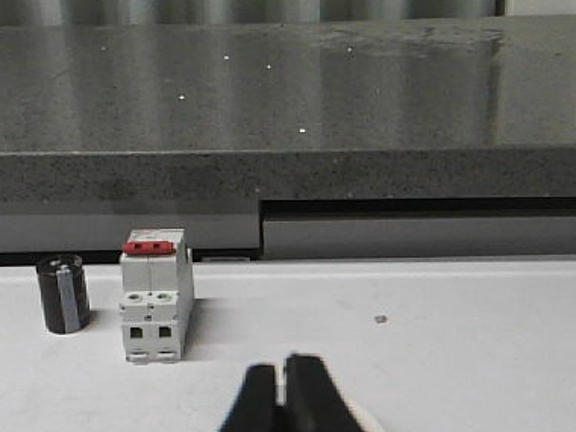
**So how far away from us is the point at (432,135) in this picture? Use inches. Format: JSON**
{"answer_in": 22.0}

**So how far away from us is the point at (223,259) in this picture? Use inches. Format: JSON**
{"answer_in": 23.1}

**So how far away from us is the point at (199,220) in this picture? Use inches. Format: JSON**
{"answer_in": 22.6}

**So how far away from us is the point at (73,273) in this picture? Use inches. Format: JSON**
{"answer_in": 19.0}

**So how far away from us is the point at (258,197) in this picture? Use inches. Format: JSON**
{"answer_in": 21.7}

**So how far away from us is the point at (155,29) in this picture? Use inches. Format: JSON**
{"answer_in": 39.6}

